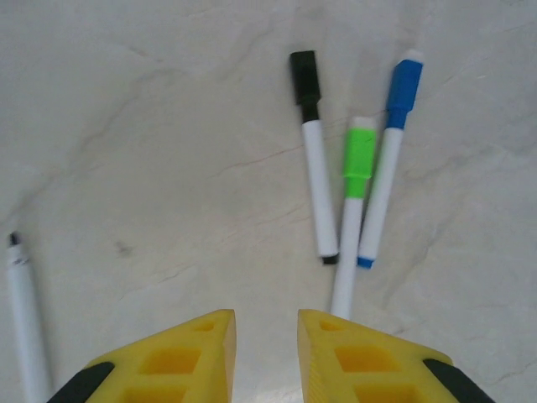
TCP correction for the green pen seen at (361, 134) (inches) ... right 1.9, up 1.2
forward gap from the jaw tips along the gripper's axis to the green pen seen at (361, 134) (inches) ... 3.7
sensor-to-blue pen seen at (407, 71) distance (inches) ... 6.5
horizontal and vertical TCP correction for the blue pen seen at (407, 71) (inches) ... right 2.8, up 2.3
